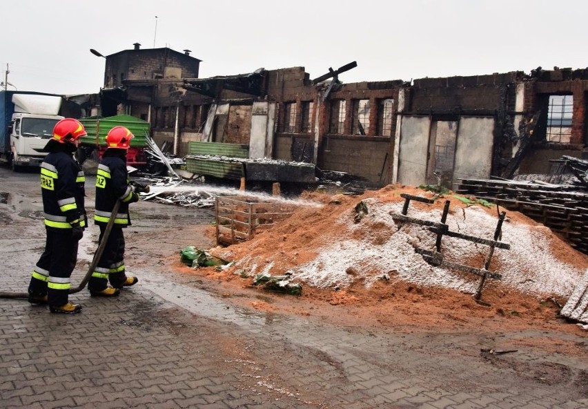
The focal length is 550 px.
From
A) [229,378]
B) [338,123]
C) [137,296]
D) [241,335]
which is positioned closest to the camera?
[229,378]

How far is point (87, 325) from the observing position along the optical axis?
559 centimetres

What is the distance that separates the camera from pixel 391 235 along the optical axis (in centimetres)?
797

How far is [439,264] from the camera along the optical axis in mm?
7527

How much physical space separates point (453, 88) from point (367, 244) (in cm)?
1240

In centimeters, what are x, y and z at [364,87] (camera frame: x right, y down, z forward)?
(276, -457, 2161)

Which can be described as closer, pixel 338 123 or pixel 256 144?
pixel 338 123

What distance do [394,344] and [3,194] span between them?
16359 millimetres

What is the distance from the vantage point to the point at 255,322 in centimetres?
598

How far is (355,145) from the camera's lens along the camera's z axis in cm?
2225

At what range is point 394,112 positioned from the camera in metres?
20.5

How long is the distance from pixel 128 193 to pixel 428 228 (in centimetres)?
408

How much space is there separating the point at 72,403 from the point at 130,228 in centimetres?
945

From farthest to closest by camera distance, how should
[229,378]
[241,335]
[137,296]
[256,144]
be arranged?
1. [256,144]
2. [137,296]
3. [241,335]
4. [229,378]

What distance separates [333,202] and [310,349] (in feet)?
15.7

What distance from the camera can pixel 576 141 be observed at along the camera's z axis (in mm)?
15344

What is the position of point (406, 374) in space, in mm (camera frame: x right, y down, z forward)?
(966, 1450, 4734)

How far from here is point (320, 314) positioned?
6.53 metres

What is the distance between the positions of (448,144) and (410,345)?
90.6ft

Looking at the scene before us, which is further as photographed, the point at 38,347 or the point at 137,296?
the point at 137,296

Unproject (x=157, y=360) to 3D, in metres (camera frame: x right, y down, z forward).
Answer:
(-1.16, 1.32, 4.68)

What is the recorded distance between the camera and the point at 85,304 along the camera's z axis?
638 centimetres

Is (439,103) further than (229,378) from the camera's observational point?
Yes
